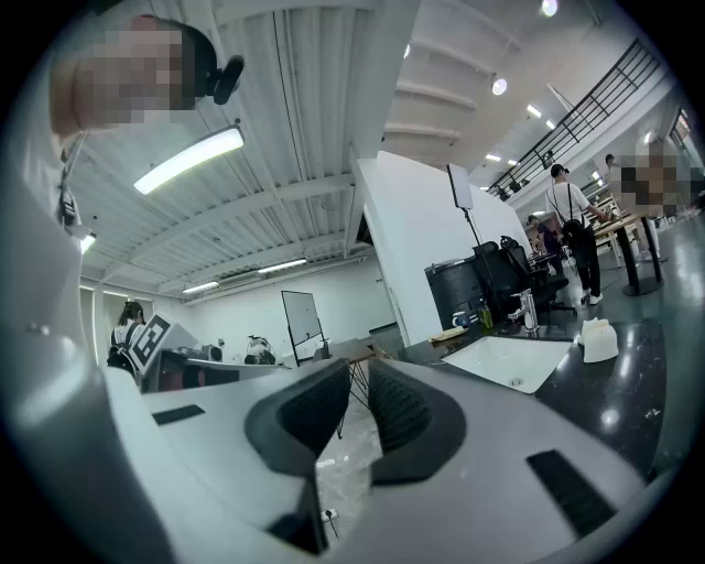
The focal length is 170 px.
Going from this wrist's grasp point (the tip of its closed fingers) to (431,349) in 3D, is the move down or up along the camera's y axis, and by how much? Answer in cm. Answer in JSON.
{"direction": "down", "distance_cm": 30.8}

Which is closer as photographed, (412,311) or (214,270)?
(412,311)

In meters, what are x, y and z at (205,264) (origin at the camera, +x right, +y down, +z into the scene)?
(-3.440, -0.306, 3.097)

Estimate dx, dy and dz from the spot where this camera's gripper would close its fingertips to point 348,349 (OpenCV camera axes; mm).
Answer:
(-48, 762, 1688)

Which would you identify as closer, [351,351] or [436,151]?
[351,351]

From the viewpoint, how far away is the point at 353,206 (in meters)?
2.43

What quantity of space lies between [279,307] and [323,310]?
1.19m

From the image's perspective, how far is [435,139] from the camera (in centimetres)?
442.3

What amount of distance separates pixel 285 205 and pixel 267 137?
1.15 meters

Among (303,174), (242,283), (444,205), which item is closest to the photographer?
(303,174)

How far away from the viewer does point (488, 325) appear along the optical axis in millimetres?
711

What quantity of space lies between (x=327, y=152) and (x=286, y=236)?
2039 mm

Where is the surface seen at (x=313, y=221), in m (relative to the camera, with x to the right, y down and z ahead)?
(-0.773, -1.083, 3.057)

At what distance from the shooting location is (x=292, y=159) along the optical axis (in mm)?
1621

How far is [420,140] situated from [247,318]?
7690mm

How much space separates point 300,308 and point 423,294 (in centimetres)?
227.4

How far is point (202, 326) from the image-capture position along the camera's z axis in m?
3.53

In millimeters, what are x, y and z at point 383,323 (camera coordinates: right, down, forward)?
(893, 1332, 4738)

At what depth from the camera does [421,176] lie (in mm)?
2369

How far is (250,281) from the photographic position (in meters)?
3.81

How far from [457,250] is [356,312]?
328.4cm

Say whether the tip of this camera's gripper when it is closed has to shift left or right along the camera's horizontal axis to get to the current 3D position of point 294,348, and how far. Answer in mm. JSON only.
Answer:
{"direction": "left", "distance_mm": 890}

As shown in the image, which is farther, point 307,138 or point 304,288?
point 304,288

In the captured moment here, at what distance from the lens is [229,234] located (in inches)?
98.13

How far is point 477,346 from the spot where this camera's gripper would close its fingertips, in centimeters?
85.7

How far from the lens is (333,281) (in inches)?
184.69

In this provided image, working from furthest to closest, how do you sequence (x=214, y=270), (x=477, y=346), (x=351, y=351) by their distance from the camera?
1. (x=214, y=270)
2. (x=351, y=351)
3. (x=477, y=346)
